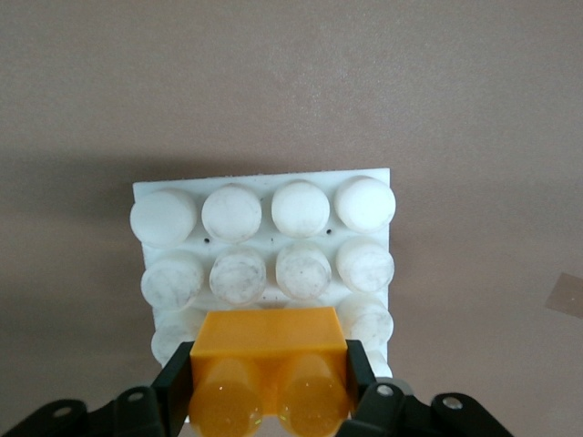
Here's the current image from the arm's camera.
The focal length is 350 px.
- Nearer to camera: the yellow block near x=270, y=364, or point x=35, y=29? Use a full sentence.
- Checking the yellow block near x=270, y=364 against point x=35, y=29, the one with less depth is the yellow block near x=270, y=364.
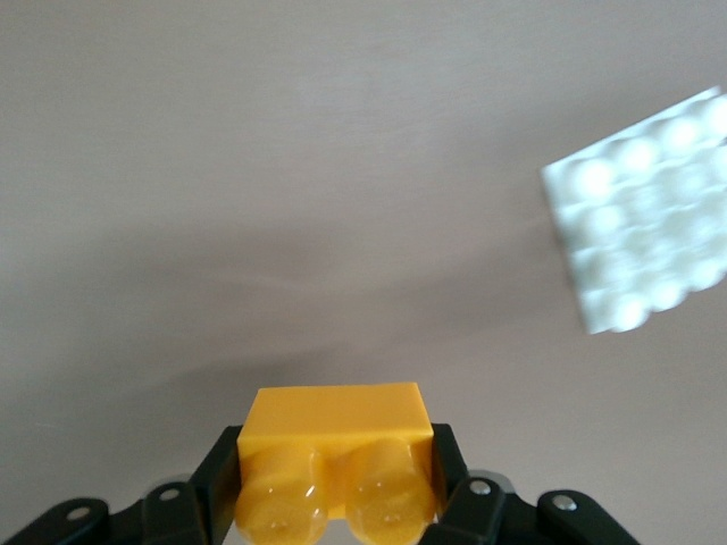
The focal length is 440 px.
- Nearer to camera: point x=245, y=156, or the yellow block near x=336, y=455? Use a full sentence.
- Checking point x=245, y=156 against the yellow block near x=336, y=455, the one with less depth is the yellow block near x=336, y=455.
